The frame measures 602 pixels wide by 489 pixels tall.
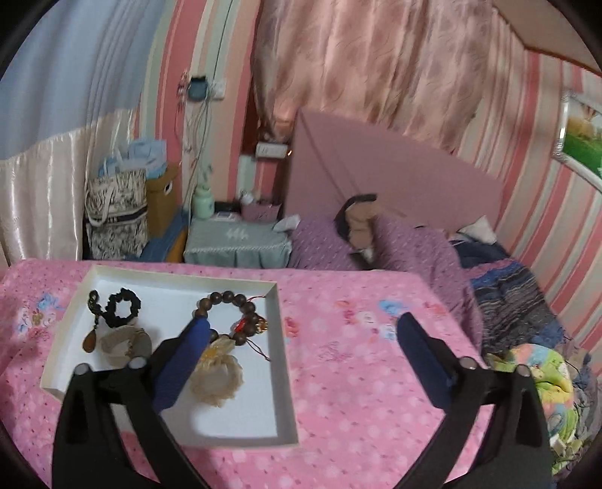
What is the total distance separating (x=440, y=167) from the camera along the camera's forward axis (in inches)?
48.65

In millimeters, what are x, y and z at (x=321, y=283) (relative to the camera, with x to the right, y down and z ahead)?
(35, 64, 409)

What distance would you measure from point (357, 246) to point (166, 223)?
2.879 ft

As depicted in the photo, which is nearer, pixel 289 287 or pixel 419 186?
pixel 289 287

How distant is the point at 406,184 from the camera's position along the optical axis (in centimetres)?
121.0

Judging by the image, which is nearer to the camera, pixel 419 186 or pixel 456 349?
pixel 456 349

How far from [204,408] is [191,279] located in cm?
19.0

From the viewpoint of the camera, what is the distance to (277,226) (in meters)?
1.097

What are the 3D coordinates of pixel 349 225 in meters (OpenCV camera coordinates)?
(0.227, -0.102, 1.084)

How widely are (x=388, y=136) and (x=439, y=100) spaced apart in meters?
0.486

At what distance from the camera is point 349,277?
17.48 inches

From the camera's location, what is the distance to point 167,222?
3.083 feet

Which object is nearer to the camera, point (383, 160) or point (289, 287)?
point (289, 287)

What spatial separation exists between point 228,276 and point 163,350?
306 millimetres

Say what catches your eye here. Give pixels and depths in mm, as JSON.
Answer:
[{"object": "pale cream frilly scrunchie", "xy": [216, 378], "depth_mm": 230}]

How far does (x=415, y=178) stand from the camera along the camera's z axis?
1211 mm

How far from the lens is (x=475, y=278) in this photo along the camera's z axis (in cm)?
93.9

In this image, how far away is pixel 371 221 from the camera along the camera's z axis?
42.34 inches
